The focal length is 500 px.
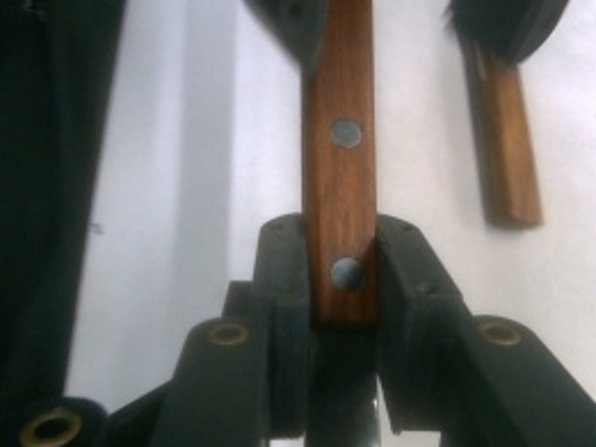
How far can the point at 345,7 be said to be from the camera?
0.270ft

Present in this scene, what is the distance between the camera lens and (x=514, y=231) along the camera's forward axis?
180 mm

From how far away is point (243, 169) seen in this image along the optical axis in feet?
0.506

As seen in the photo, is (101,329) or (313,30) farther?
(101,329)

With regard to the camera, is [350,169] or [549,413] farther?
[350,169]

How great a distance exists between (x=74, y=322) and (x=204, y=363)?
8.5 cm

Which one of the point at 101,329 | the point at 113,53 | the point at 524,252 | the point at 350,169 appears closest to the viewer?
the point at 350,169

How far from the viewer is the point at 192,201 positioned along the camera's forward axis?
14.6 centimetres

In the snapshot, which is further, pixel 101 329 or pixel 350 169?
pixel 101 329

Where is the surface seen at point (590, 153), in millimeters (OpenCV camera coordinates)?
(119, -28, 202)

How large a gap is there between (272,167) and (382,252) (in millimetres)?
85

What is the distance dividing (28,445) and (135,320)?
82mm

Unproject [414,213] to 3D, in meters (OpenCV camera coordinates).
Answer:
(0.039, -0.004, 0.169)

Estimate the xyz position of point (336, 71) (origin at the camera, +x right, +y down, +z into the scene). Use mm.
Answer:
(6, -25, 81)

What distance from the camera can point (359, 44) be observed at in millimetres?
82

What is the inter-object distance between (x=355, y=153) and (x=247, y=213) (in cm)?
7.5

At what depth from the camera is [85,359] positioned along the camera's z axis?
0.415 feet

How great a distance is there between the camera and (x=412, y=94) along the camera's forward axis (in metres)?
0.183

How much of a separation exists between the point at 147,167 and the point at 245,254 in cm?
3.8

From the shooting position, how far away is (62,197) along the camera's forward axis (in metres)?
0.149

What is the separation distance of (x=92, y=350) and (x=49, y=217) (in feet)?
0.146

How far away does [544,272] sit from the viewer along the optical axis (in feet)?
0.587

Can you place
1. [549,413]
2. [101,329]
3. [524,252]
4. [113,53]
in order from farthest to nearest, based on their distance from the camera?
[524,252] > [113,53] > [101,329] > [549,413]
